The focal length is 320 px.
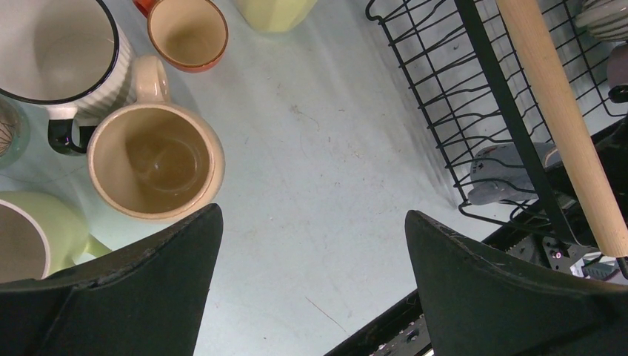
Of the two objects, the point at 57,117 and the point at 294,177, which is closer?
the point at 57,117

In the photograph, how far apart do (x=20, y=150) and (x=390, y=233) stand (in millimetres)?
379

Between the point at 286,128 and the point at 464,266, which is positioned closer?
the point at 464,266

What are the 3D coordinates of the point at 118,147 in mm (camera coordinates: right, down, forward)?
(-169, -28, 271)

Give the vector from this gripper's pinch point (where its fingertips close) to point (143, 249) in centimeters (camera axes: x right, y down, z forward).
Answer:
(-4.9, 0.3, -5.6)

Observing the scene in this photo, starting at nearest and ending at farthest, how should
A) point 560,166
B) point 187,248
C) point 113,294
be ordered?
point 113,294, point 187,248, point 560,166

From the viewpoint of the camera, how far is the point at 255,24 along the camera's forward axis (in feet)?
1.05

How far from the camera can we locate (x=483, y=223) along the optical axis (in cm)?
43.6

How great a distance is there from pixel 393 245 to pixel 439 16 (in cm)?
29.8

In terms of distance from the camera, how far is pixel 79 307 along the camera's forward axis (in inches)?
2.38

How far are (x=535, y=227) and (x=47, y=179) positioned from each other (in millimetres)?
593

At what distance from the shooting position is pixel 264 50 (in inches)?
13.48

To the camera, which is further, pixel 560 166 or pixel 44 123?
pixel 44 123

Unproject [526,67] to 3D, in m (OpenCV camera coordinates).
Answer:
(0.139, -0.074, 0.207)

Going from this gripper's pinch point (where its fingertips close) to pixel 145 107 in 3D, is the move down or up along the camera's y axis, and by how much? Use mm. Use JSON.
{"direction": "up", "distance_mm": 71}

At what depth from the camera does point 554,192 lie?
261 mm

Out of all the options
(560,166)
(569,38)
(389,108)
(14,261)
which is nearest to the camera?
(560,166)

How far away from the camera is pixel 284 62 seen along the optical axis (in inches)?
13.73

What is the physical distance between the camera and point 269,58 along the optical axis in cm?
34.4

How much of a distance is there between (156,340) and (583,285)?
10.5cm

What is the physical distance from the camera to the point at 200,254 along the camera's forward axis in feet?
0.40

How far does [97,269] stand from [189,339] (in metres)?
0.05

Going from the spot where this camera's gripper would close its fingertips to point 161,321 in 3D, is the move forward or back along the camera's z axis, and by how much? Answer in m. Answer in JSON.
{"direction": "back", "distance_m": 0.057}

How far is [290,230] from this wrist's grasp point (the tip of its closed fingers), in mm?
210

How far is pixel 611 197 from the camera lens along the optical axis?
0.21 meters

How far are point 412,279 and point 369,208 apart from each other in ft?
0.36

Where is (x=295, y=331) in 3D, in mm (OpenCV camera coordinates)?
(-22, 172, 358)
